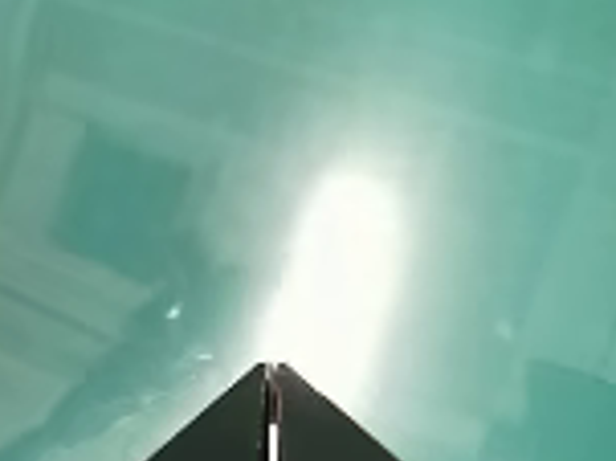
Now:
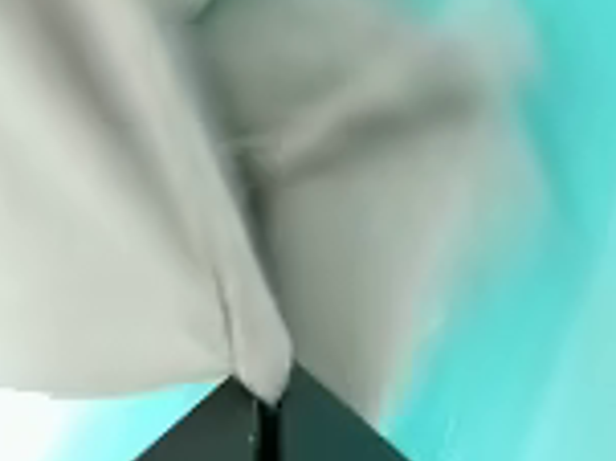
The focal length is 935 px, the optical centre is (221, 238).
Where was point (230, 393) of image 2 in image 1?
on the gripper
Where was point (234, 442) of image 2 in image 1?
on the gripper
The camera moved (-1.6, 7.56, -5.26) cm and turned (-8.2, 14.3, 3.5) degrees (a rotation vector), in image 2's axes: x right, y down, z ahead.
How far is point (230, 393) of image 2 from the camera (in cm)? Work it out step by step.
Match in image 1: it moves with the camera, so can't triangulate
Depth by eye ~ 14.8 cm
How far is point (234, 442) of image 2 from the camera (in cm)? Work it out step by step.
Match in image 1: it moves with the camera, so can't triangulate
Depth by eye ~ 12.9 cm
